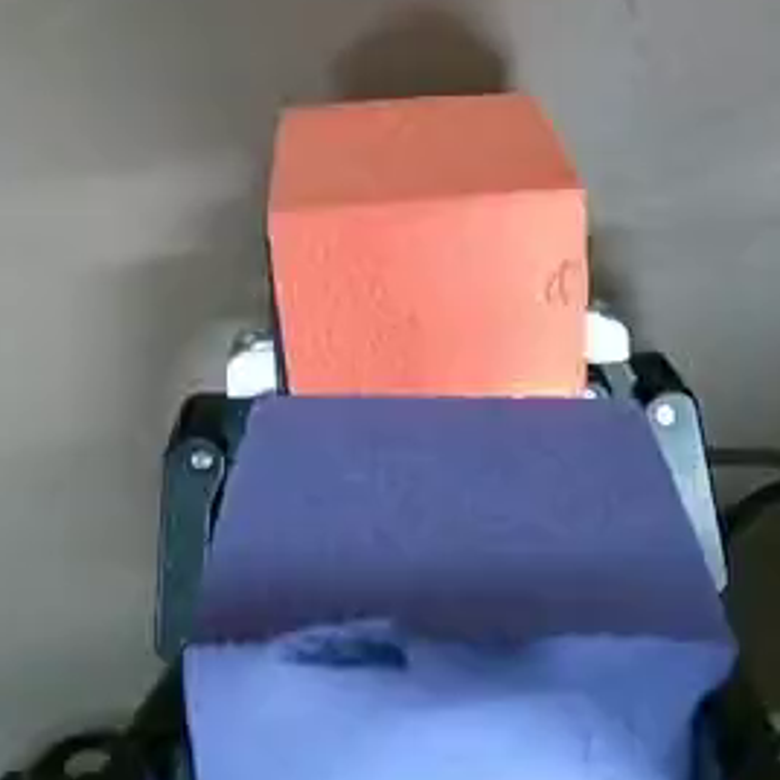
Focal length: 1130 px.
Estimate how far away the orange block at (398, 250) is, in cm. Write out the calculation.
True span ≈ 5.4 cm
Endpoints: (273, 256), (587, 242)
Apparent span = √((587 - 273)² + (256 - 242)²) = 314 px
Depth = focal length × true span / apparent span = 1130 × 5.4 / 314 = 19.4 cm
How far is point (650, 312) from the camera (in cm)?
31.1
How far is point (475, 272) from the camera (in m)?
0.20
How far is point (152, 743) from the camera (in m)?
0.12
